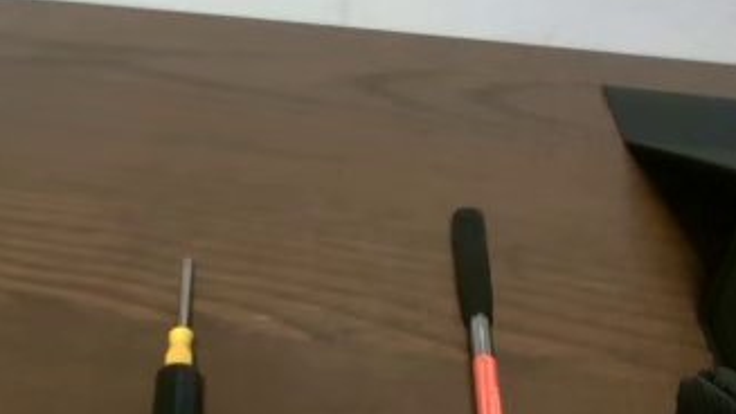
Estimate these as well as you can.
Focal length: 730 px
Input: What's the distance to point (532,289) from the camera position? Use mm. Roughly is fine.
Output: 373mm.
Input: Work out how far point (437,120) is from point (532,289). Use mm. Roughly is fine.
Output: 165mm.
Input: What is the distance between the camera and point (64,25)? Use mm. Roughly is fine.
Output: 582mm.
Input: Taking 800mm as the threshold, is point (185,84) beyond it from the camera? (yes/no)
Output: No.
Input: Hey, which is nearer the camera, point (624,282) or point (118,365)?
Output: Point (118,365).
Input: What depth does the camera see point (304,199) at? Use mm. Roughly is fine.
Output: 416mm.
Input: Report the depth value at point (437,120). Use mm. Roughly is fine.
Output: 499mm.
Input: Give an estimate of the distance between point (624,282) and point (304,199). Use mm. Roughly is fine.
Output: 174mm.
